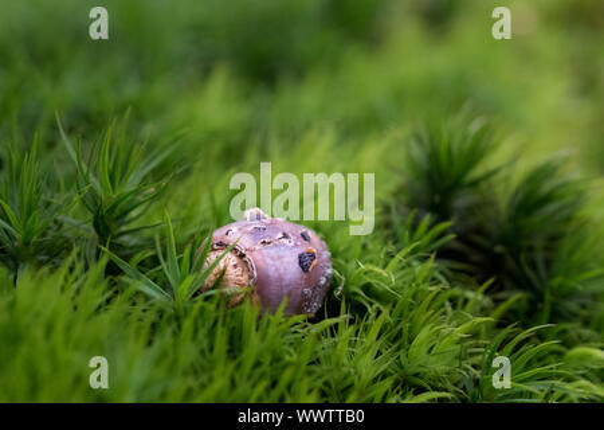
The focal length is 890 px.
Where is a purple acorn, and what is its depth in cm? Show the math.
Pixel: (273, 262)
Endpoints: (212, 239), (328, 284)
Size in the image = √((328 - 212)² + (284 - 239)²) = 124 px
True size ≈ 1.8 cm
Depth = focal length × true size / size in the image = 890 × 1.8 / 124 = 12.9 cm
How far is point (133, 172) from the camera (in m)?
0.14
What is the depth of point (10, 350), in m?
0.12
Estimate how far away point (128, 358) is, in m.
0.12
